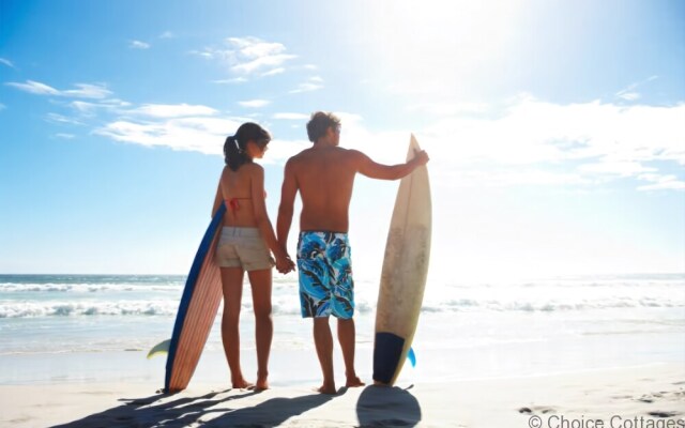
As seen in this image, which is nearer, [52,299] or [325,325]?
[325,325]

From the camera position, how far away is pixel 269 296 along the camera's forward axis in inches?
160

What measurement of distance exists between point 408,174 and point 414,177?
0.39m

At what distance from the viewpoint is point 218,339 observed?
8156 millimetres

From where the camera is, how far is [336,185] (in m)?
3.93

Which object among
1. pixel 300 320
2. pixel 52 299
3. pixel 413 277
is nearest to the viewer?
pixel 413 277

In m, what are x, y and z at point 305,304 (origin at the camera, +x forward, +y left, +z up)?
(3.80, 0.22, -0.55)

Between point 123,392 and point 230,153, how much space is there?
168 cm

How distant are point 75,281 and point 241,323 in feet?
73.6

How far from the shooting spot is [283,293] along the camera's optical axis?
20.6m

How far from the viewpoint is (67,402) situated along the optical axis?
144 inches

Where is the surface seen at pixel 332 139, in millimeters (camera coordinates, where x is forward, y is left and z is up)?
(3994, 65, 472)

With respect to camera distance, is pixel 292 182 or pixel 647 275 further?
pixel 647 275

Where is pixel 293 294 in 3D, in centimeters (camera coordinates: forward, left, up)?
(2023, 157, -260)

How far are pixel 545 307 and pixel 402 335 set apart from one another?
509 inches

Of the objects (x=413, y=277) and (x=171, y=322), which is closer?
(x=413, y=277)

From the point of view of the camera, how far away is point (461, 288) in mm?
25109

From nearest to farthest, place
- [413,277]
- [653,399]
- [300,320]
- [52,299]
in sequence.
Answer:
[653,399]
[413,277]
[300,320]
[52,299]

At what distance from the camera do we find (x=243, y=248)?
4008mm

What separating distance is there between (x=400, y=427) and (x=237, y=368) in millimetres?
1489

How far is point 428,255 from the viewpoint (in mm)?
4578

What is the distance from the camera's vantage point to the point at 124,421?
3023mm

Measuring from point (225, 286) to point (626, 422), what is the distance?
242 centimetres
